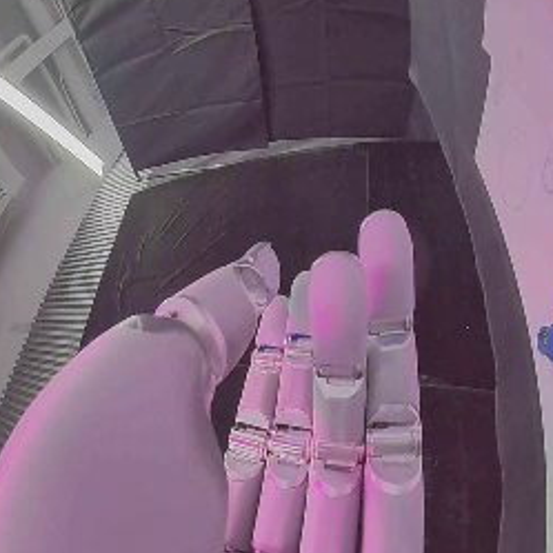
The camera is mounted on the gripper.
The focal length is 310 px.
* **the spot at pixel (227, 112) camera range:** 1189 mm
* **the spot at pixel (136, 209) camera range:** 1285 mm
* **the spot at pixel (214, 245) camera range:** 1045 mm
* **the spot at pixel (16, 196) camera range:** 1421 mm
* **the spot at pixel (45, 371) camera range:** 878 mm
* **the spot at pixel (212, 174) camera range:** 1287 mm
